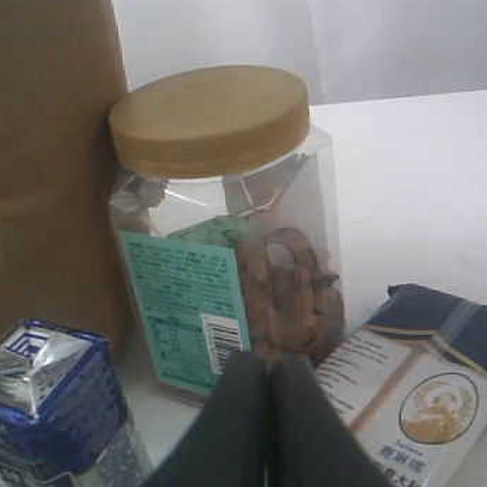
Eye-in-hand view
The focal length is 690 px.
**Is the gold-lidded jar at (221, 231) on the left or right of the gripper as seen in the photo? Answer in JSON.**
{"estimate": "left"}

**In the camera on the hand, the blue-white carton at (45, 428) is how much up or down from the gripper center line in cm? Answer in JSON. Positive means down.**
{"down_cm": 8.9}

**Tell me the sideways distance I'd have to cover to line up with the dark noodle packet at (432, 383). Measure in cm. Answer in JSON. Use signs: + is left.**
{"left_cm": -8.3}

**How far forward until the jaws are level with the dark noodle packet at (432, 383) in cm? Answer in JSON.**
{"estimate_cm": 19.2}

**How much reach is still needed along the approach axis to get level with the gold-lidded jar at (221, 231) in cm? Answer in JSON.**
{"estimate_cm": 19.9}

**Sideways, where's the blue-white carton at (45, 428) compared to the fingertips in cm? Answer in JSON. Count left as positive.**
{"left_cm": 8.1}

**How far forward must the end effector still travel before its fingertips draw even with the blue-white carton at (45, 428) in cm? Answer in JSON.**
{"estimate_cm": 11.3}

